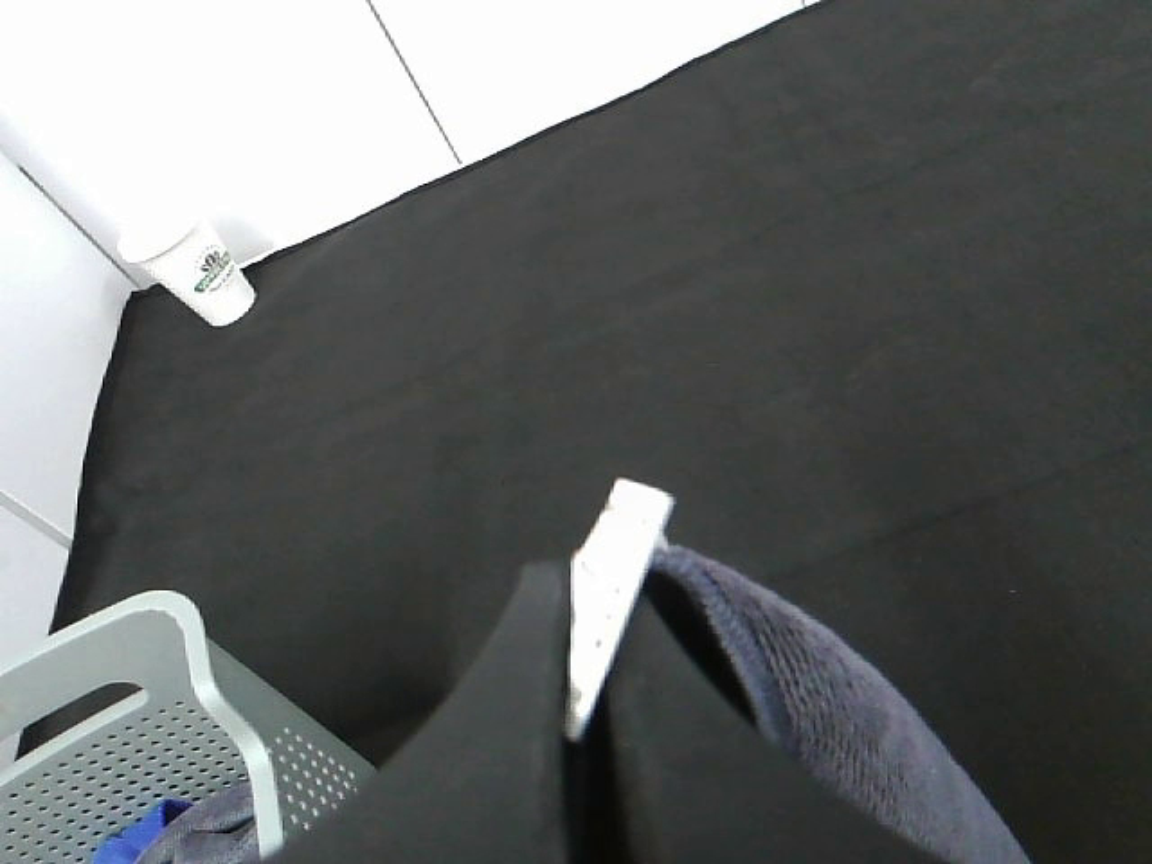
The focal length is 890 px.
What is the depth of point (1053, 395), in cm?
52.6
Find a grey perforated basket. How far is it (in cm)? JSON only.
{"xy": [117, 755], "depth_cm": 48.7}
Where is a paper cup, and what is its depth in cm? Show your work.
Pixel: (189, 261)
Opposite edges: (171, 292), (215, 233)
Span in pixels = √((215 − 171)² + (292 − 233)²) = 74 px
Physical span ≈ 7.3 cm
Depth = focal length × physical span / span in pixels = 890 × 7.3 / 74 = 87.8 cm
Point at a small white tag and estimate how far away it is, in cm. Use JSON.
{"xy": [609, 566], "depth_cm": 10.3}
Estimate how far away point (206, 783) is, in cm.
52.4
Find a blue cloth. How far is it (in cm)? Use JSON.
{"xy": [150, 827], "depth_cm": 51.0}
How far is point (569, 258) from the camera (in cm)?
78.9
